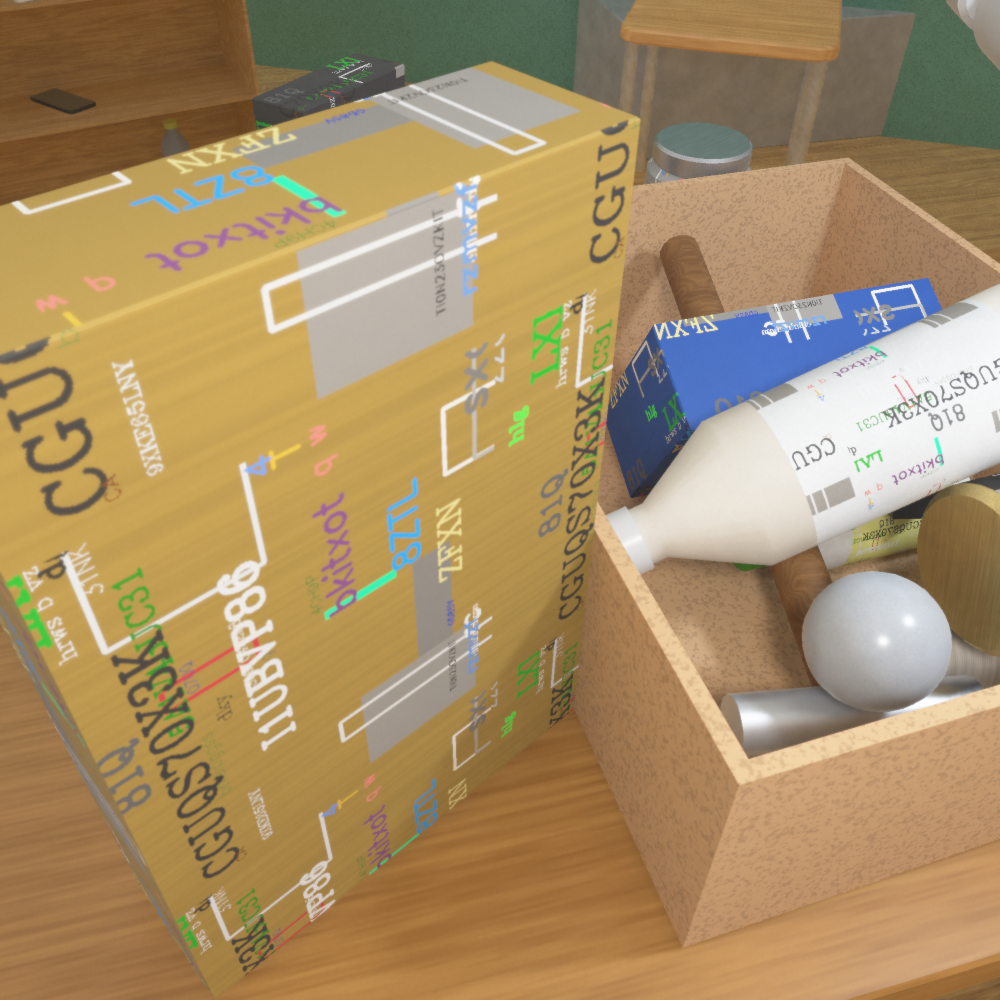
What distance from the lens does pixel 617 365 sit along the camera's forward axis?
661 millimetres

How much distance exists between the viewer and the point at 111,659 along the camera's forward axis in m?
0.23

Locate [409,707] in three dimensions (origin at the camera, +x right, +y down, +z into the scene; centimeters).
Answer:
(-3.3, 7.5, 34.3)

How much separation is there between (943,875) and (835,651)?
11.7 cm

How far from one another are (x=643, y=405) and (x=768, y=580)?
116 mm

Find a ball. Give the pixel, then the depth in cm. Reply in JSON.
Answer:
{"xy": [876, 641], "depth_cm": 36.1}

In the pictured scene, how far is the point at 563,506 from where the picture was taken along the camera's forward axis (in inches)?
13.59

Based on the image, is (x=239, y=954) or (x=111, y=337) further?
(x=239, y=954)

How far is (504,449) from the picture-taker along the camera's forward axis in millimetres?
300

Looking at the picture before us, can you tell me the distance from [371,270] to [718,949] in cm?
30.0

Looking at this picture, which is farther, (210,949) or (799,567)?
(799,567)

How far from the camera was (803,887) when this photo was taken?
0.37m

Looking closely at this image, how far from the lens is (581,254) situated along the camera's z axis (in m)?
0.28

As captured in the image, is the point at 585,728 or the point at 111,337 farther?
the point at 585,728

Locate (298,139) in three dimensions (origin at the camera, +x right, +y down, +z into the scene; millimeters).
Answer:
(-53, -94, 248)

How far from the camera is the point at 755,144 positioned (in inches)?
103.26

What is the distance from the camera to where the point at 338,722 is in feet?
1.03

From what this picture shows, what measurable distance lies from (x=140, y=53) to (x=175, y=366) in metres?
2.42
